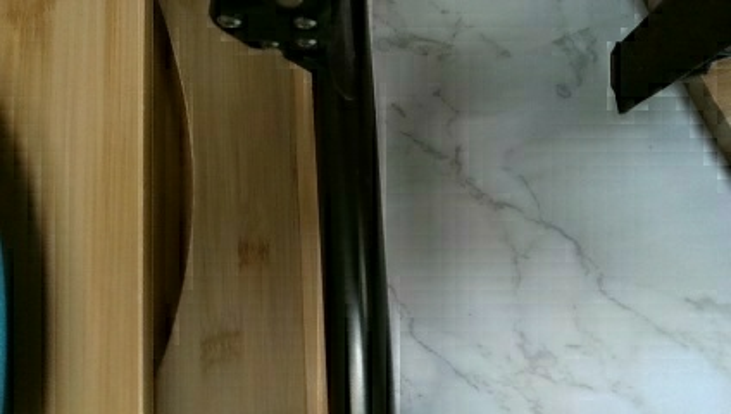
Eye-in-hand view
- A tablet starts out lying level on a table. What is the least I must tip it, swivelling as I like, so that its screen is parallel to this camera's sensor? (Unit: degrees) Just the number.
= 22
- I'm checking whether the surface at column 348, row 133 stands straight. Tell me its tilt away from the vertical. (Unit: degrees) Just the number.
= 67
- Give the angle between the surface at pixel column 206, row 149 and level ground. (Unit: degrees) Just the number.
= 87
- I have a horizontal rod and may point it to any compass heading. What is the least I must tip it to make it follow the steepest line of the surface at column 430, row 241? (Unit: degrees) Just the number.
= 0
